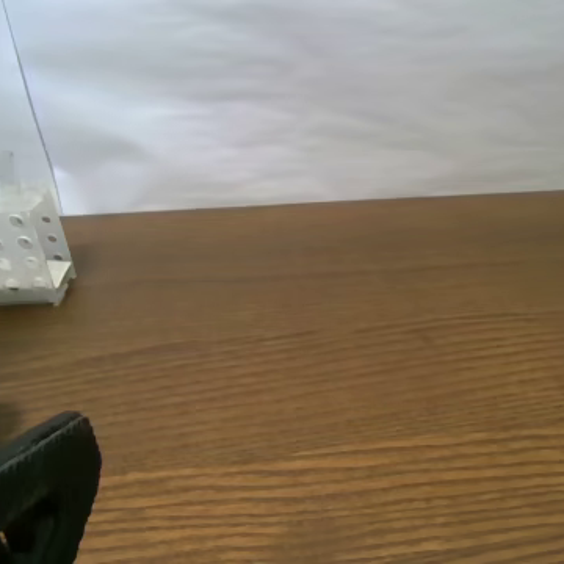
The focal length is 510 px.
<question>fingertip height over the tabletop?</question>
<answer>The drop is 0.177 m.</answer>
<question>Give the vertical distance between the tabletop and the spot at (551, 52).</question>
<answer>Its height is 0.174 m.</answer>
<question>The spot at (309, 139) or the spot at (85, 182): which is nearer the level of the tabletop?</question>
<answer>It's the spot at (85, 182).</answer>
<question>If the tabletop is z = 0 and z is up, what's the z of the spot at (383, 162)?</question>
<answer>Its height is 0.048 m.</answer>
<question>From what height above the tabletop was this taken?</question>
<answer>It's 0.254 m up.</answer>
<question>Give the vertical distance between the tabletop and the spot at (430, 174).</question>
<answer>Its height is 0.030 m.</answer>
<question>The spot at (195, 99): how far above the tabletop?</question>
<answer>It's 0.127 m up.</answer>
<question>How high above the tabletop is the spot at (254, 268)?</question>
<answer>Its height is 0.000 m.</answer>
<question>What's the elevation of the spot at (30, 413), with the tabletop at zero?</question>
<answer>Its height is 0.000 m.</answer>
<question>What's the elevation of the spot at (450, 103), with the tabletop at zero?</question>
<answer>It's 0.118 m up.</answer>
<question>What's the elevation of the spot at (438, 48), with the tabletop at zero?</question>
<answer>It's 0.177 m up.</answer>
